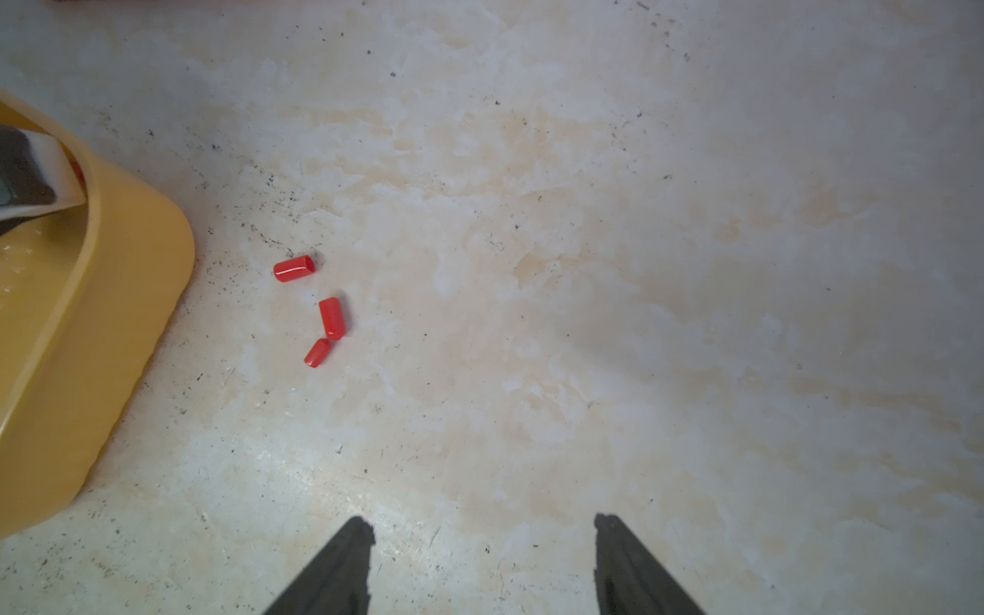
Does aligning the hand with the box seen at column 105, row 298 involve moving right? no
Find how much the box seen at column 105, row 298 is above or below the end effector axis, per the wrist camera. Tell me briefly. A correction of 20 mm up.
Along the viewing direction, how far away is the box seen at column 105, row 298? Tell me briefly. Close to 176 mm.
